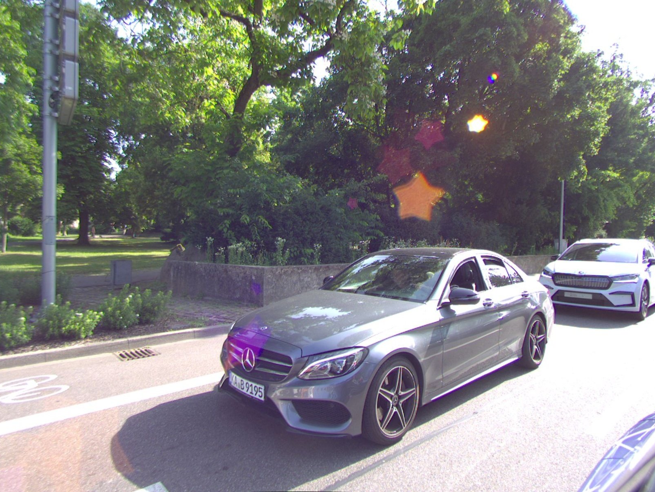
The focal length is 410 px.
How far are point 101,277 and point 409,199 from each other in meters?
11.3

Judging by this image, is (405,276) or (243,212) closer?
(405,276)

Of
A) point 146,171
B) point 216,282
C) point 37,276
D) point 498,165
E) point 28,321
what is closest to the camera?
point 28,321

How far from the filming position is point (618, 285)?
326 inches

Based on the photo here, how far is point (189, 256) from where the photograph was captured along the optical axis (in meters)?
10.2

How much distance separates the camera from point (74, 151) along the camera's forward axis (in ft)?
99.1

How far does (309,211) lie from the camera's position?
10667mm

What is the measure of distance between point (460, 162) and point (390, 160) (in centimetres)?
275

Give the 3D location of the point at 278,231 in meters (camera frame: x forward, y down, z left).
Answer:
(10.14, -0.34, 1.24)

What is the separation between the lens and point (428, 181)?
14.9 meters

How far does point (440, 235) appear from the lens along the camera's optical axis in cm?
1564

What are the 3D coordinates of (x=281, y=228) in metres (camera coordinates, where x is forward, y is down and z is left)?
(10.10, -0.43, 1.16)

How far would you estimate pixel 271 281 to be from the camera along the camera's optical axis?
841 centimetres

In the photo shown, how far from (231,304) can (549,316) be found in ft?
20.8

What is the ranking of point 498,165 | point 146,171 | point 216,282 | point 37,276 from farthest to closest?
point 498,165 → point 146,171 → point 37,276 → point 216,282

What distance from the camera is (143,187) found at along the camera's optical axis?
21.8m

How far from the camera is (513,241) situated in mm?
20850

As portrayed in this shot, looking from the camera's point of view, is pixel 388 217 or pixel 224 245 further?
pixel 388 217

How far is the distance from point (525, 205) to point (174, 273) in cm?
1732

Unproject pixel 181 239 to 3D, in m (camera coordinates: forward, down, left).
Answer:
(10.77, -0.16, 3.96)

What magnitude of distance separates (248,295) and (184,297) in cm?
145

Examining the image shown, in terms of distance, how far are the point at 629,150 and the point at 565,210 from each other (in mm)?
7008

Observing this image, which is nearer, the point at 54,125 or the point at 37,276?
the point at 54,125
